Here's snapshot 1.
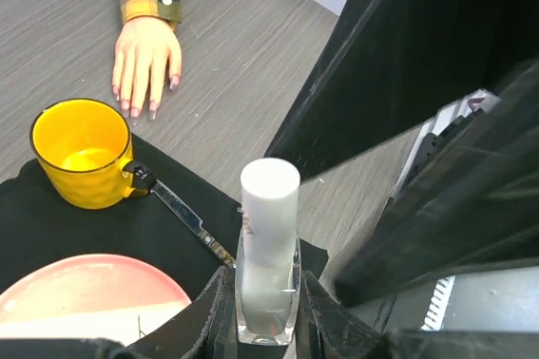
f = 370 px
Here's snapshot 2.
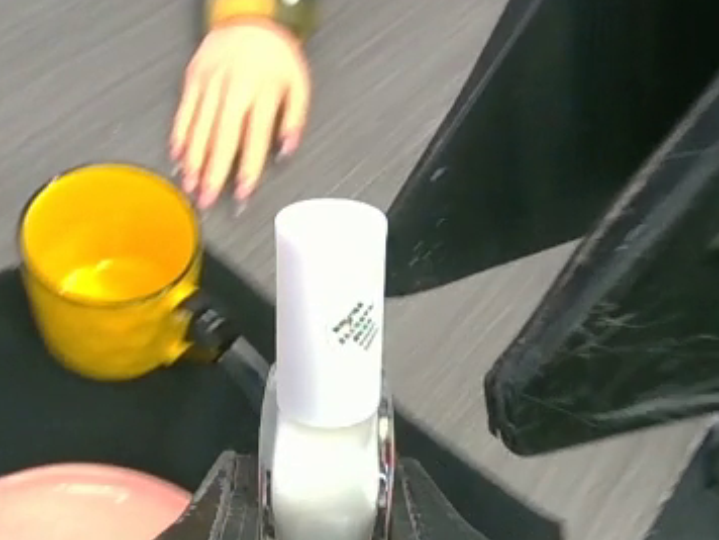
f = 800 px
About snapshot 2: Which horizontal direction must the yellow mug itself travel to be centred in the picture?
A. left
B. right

B.

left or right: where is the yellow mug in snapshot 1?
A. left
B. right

A.

